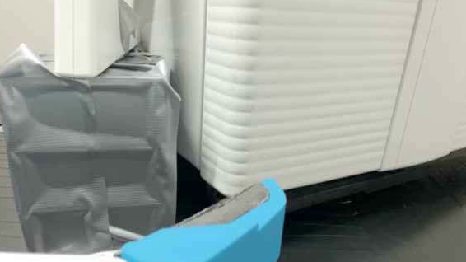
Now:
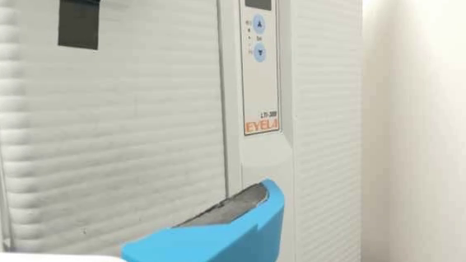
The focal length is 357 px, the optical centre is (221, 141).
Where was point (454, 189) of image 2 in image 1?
out of view
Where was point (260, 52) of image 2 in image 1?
out of view
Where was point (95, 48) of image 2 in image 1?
out of view
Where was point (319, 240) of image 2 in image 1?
out of view
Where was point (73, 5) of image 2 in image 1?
out of view
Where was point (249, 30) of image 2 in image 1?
out of view
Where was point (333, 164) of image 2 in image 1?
out of view
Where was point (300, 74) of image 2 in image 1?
out of view
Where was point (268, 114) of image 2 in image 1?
out of view
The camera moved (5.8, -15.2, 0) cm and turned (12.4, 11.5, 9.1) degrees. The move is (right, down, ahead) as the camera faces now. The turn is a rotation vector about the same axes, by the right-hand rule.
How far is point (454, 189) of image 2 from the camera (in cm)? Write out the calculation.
In image 1: out of view, so can't triangulate
Estimated depth ~ 31.3 cm
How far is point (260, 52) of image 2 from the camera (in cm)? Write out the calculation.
In image 1: out of view, so can't triangulate
Estimated depth ~ 23.5 cm
